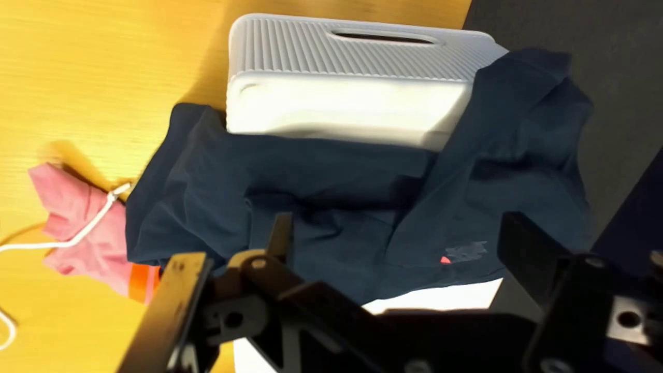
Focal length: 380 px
Is it point column 97, row 19 or the garment at column 321, row 166 that's farther from the camera?
A. the garment at column 321, row 166
B. point column 97, row 19
B. point column 97, row 19
So is the pink cloth at column 103, row 227 further from the camera than 30 cm, would you say?
A. Yes
B. No
A. Yes
Do you think point column 604, row 186 or the box at column 357, row 56 is closer to the camera?
A. the box at column 357, row 56
B. point column 604, row 186
A. the box at column 357, row 56
Work out how far point column 192, row 104 is from the camera's viewpoint.
A. 175.5 cm
B. 40.7 cm
C. 66.2 cm
D. 107.8 cm
B. 40.7 cm
How much more distant from the viewpoint is point column 435, row 260 than point column 446, row 327?
A. 14.6 cm
B. 32.9 cm
C. 9.7 cm
D. 21.9 cm
D. 21.9 cm
distance from camera to point column 119, row 95?
A. 39.3 cm
B. 24.5 cm
A. 39.3 cm
Does point column 42, row 143 fall at a range of less than 20 cm from the camera?
A. Yes
B. No
B. No
